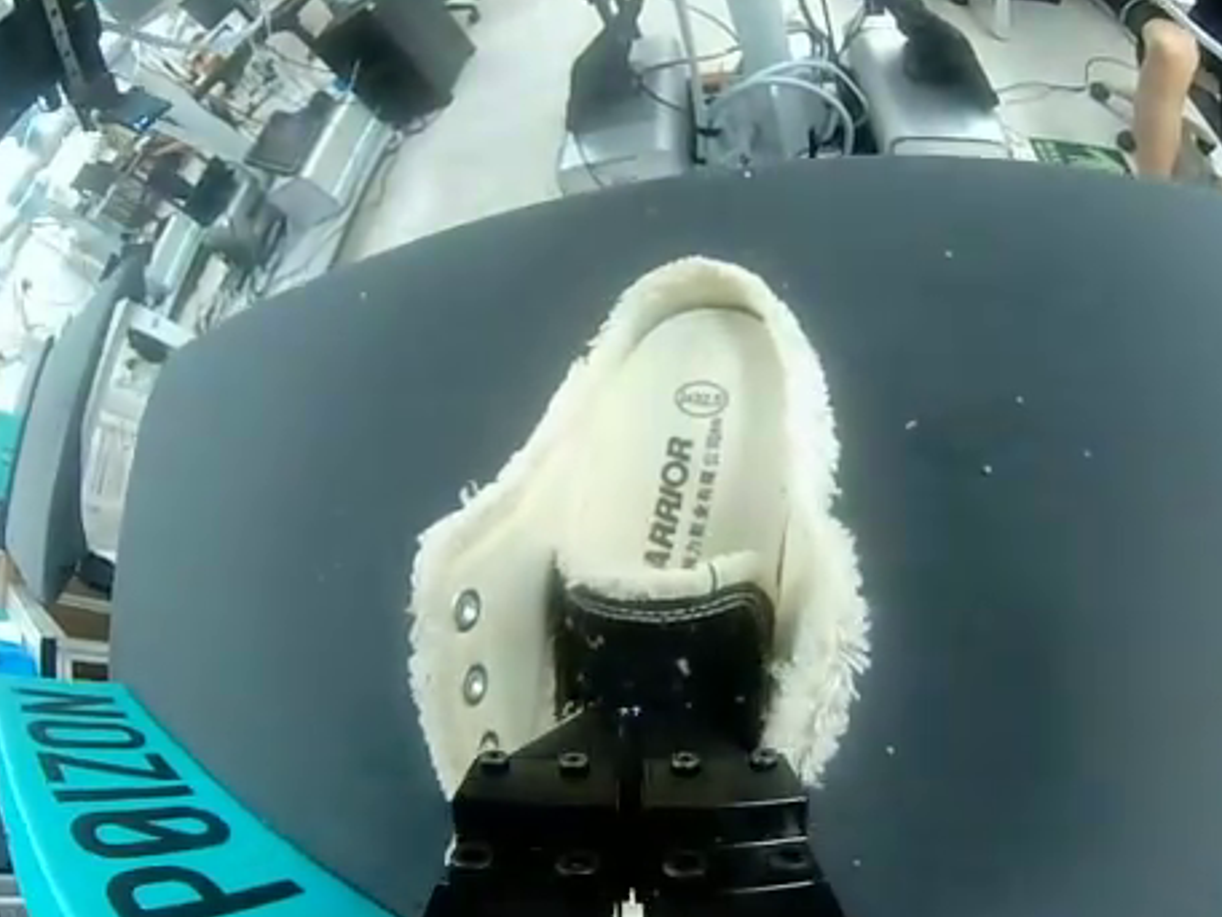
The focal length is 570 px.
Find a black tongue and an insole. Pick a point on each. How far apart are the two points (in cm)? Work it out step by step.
Black tongue: at (673, 655), depth ≈ 11.3 cm
Insole: at (679, 459), depth ≈ 15.2 cm
Offset across the image ≈ 4.2 cm
Depth offset = 15.2 - 11.3 = 3.9 cm
Total distance = √(offset across the image² + depth offset²) = √(4.2² + 3.9²) = 5.7 cm
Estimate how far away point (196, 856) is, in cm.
17.9
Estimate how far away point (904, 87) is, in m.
0.69
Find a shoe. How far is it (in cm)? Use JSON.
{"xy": [655, 553], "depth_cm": 14.0}
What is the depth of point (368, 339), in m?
0.29
